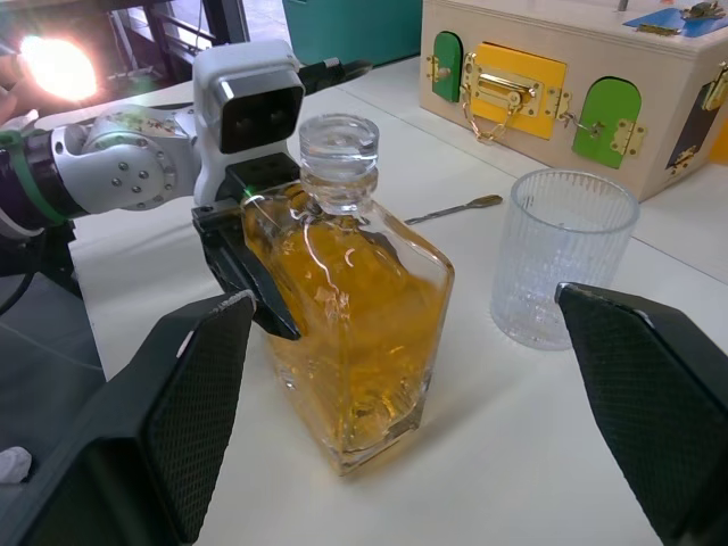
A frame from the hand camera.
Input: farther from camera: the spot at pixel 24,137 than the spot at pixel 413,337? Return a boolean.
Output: True
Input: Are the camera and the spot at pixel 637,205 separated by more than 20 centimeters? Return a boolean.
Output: True
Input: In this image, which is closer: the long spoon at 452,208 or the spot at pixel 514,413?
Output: the spot at pixel 514,413
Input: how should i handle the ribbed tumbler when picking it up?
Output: Grip it gently around the sides and keep it upright, since it looks like it could break or crack.
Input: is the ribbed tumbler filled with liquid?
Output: No, it looks empty.
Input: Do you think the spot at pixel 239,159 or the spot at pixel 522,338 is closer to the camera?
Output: Pretty sure it's the spot at pixel 239,159.
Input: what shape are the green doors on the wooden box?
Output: They're upright panels with rounded, arched tops.
